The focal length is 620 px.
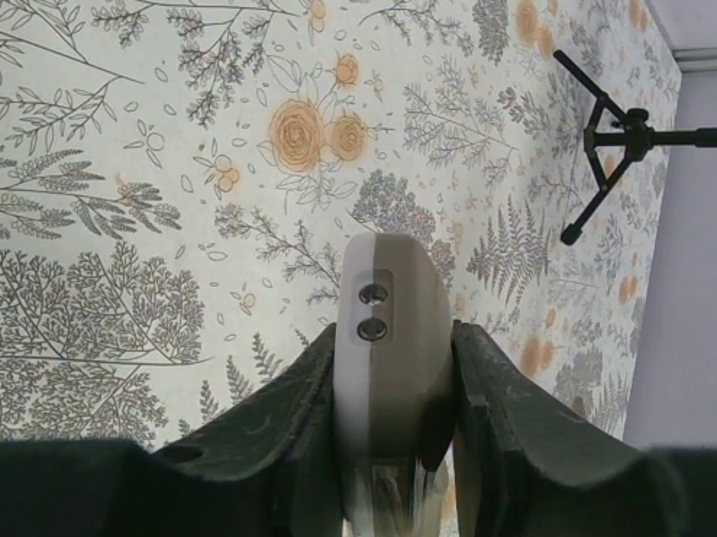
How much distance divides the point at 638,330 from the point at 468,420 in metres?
0.867

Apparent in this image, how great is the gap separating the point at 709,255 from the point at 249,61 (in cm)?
79.7

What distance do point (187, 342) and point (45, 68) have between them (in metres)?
0.133

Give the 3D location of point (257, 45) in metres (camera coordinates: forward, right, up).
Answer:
(0.317, -0.050, 0.113)

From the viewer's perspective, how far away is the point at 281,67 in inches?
13.01

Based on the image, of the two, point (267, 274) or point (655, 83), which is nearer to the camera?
point (267, 274)

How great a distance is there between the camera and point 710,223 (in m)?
0.874

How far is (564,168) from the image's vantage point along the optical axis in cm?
61.6

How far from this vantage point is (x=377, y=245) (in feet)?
0.400

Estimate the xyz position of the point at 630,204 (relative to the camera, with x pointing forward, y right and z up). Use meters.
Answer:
(0.789, 0.360, 0.084)

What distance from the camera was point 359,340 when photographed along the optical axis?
11.1 cm

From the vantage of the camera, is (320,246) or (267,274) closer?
(267,274)

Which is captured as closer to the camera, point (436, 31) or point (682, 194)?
point (436, 31)

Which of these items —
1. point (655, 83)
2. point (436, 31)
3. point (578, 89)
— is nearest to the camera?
point (436, 31)

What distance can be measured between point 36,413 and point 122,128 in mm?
121

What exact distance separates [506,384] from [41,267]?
21.4 cm

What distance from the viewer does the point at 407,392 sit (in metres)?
0.105

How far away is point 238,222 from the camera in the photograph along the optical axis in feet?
1.055

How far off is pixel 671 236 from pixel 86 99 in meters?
0.875

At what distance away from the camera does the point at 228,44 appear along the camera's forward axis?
1.000 feet

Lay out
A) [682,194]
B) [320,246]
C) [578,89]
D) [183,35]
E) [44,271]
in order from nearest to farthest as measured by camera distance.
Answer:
[44,271]
[183,35]
[320,246]
[578,89]
[682,194]

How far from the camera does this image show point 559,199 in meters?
0.615

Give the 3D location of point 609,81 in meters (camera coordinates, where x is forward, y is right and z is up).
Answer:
(0.684, 0.287, 0.214)
